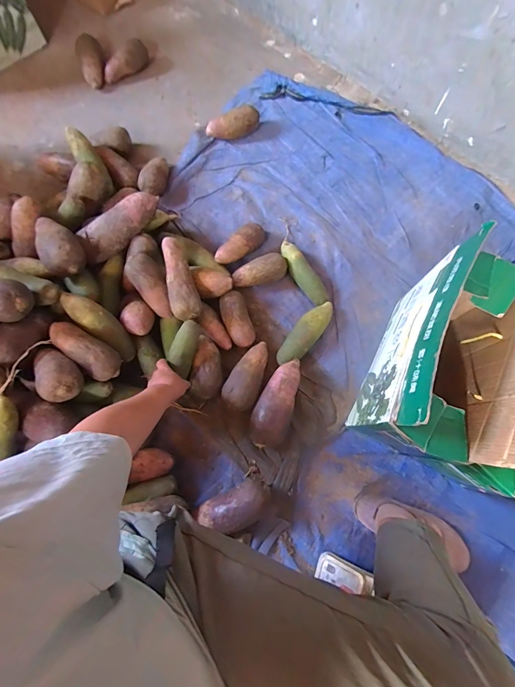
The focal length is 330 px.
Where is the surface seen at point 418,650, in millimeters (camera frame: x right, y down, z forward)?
(148, 282, 306)

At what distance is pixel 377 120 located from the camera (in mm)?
955

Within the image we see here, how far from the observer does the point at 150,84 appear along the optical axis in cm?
100.4

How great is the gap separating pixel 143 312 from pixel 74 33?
3.212 ft

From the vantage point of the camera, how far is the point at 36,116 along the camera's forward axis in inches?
38.24

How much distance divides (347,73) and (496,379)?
0.963 metres

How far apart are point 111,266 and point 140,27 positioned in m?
0.849

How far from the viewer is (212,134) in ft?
3.082

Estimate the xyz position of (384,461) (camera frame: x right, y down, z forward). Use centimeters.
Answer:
(28.5, 26.6, 75.1)

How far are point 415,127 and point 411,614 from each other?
112.2 centimetres

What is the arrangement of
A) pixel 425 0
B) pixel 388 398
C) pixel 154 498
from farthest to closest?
pixel 425 0
pixel 154 498
pixel 388 398

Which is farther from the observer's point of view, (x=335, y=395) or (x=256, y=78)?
(x=256, y=78)

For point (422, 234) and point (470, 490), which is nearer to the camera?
point (470, 490)

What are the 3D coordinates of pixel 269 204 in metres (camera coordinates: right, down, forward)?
(0.034, -0.383, 0.921)

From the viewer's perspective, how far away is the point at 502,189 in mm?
922

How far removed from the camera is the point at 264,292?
864 mm

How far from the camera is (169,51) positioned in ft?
3.386

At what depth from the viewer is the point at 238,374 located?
2.376 ft

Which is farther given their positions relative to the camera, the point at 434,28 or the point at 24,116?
the point at 24,116

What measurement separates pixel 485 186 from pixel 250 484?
3.204ft

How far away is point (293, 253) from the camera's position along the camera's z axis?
830 millimetres

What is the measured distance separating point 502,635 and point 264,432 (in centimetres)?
61.3

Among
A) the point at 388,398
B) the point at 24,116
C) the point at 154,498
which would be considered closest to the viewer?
the point at 388,398
